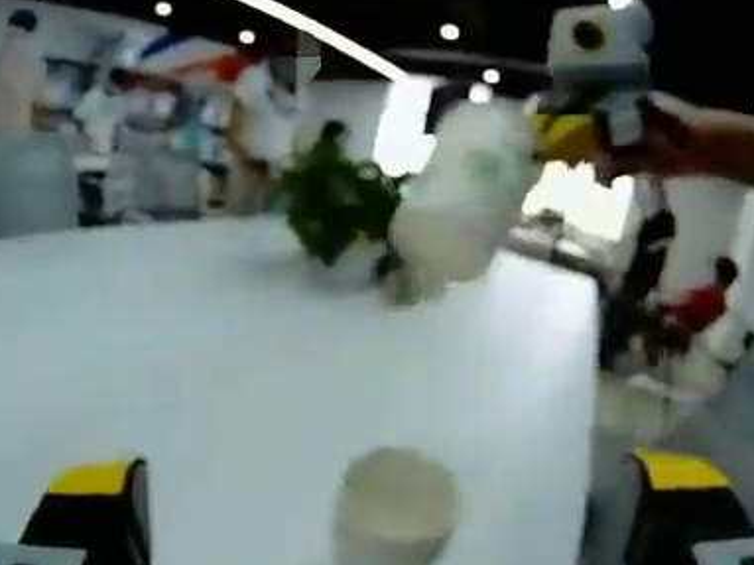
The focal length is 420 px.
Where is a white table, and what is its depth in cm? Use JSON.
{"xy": [97, 371], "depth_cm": 40.1}
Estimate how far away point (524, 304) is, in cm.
112.6
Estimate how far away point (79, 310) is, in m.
0.52
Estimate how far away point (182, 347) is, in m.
0.51
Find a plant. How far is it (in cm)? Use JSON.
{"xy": [337, 203], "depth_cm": 78.8}
